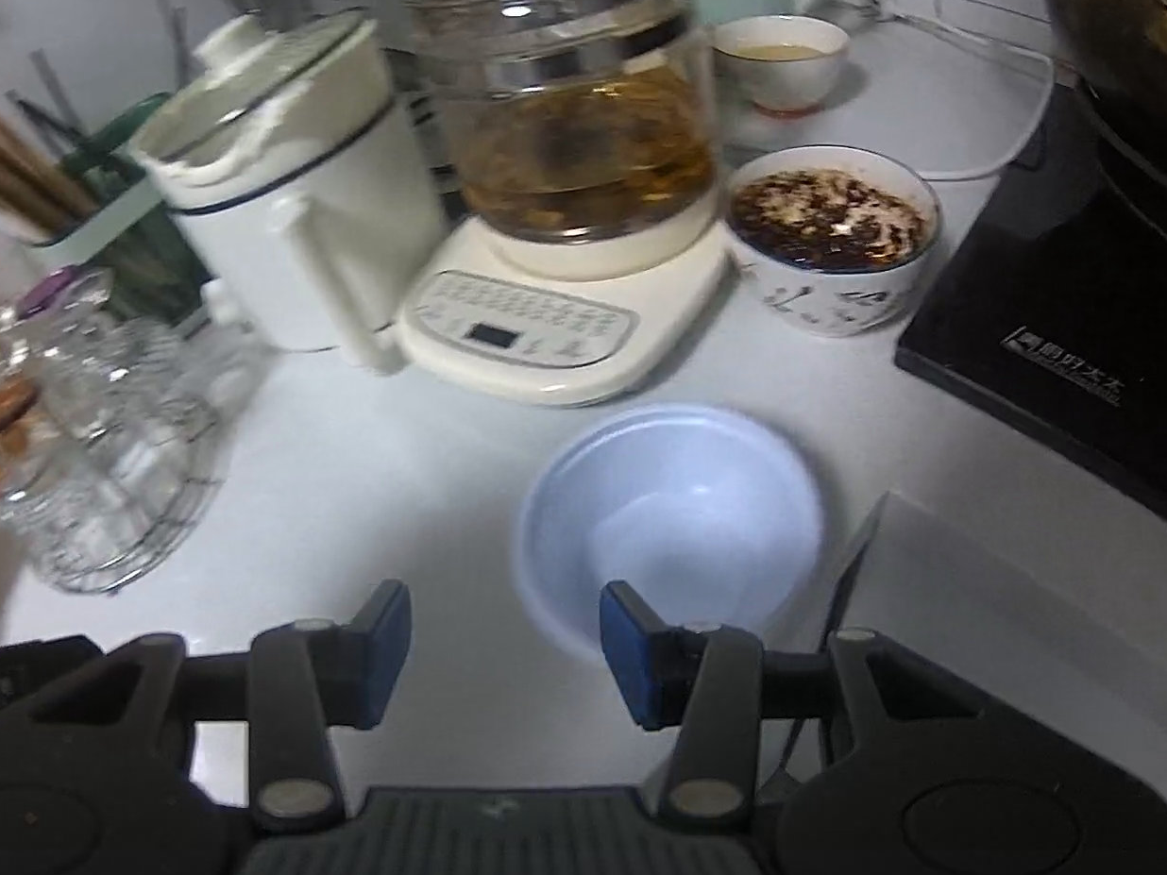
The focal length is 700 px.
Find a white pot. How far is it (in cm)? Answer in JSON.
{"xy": [295, 205], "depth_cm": 33.2}
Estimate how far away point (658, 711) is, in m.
0.097
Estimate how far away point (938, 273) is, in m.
0.352
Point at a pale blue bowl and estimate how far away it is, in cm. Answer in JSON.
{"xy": [672, 516], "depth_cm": 30.9}
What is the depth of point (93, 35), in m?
0.449
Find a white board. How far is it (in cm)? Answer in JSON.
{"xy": [1040, 630], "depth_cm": 21.9}
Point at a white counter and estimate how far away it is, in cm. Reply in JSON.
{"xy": [417, 488], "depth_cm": 36.5}
